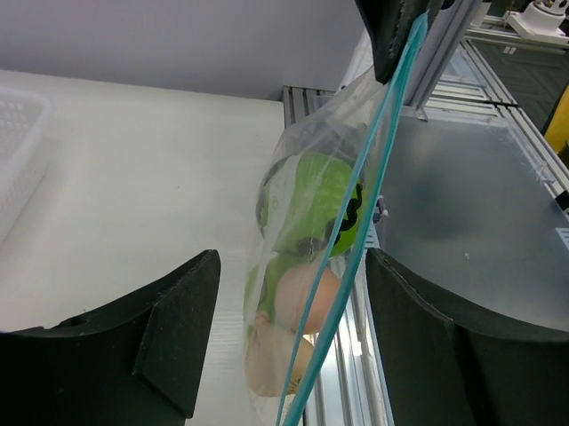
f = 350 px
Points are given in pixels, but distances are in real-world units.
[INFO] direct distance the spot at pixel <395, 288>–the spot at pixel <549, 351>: 6.3 cm
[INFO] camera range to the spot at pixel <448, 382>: 7.0 cm
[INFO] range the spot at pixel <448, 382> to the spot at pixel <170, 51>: 71.2 cm
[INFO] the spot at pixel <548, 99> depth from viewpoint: 268.5 cm
